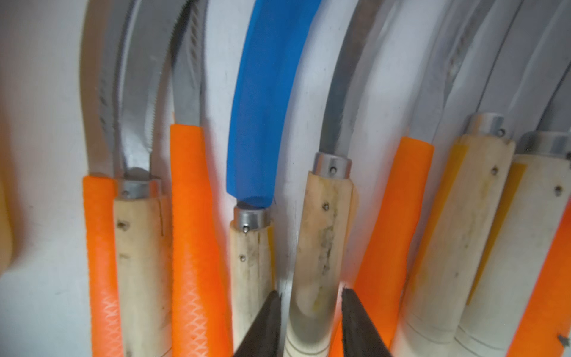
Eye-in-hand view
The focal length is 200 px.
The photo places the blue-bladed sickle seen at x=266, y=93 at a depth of 3.3 inches.
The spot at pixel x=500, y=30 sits 3.1 inches from the camera.
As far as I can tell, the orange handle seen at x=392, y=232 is 3.5 inches from the camera.
